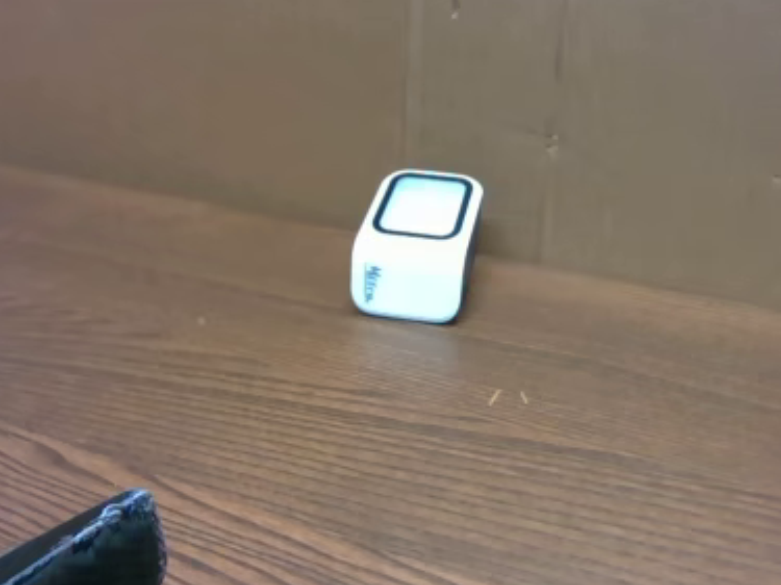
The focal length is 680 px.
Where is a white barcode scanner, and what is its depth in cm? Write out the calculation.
Location: (419, 227)
Edges: (357, 236), (472, 253)
Size in the image = √((472 − 357)² + (253 − 236)²) = 116 px
Real size ≈ 9.3 cm
Depth = focal length × real size ÷ size in the image = 680 × 9.3 ÷ 116 = 54.5 cm
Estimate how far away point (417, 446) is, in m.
0.40
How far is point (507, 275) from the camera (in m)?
0.63
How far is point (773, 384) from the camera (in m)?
0.49
